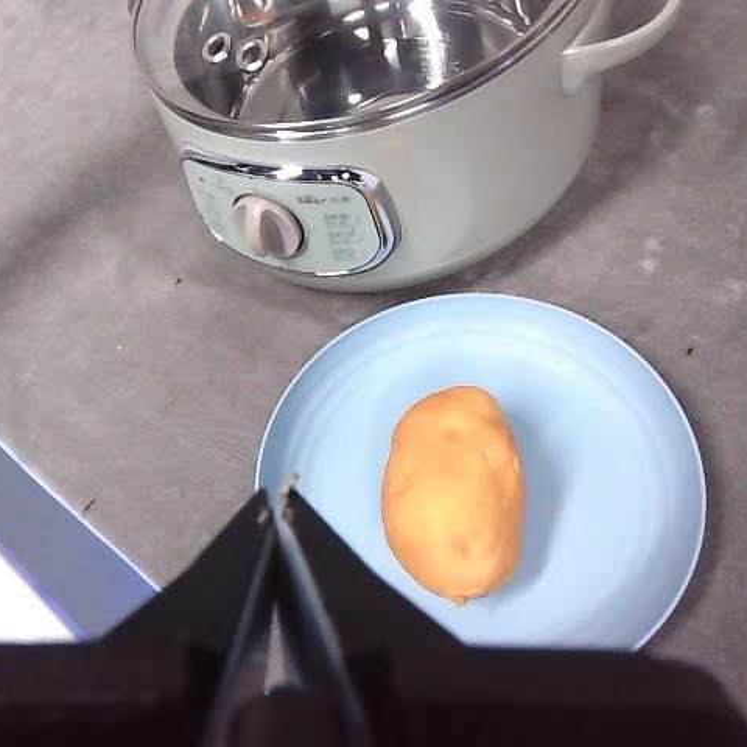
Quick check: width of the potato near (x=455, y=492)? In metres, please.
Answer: 0.059 m
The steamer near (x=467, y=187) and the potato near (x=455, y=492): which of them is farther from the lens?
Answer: the steamer
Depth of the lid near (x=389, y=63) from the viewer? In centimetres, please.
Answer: 46.5 cm
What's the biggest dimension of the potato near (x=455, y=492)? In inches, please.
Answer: 3.7 in
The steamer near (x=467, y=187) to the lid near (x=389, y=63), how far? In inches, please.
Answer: 6.7 in
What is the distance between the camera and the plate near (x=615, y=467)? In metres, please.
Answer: 0.328 m
